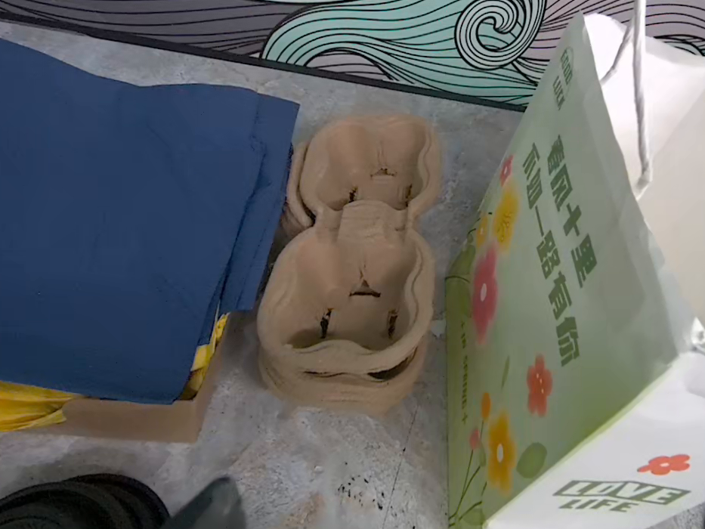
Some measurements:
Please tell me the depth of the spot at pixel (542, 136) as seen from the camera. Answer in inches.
11.2

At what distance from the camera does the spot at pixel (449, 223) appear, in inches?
20.4

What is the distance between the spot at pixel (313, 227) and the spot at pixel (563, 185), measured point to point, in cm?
18.3

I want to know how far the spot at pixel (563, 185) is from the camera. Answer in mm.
247

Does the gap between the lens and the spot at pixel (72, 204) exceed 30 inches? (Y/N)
N

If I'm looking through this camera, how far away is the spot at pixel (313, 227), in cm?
37.2

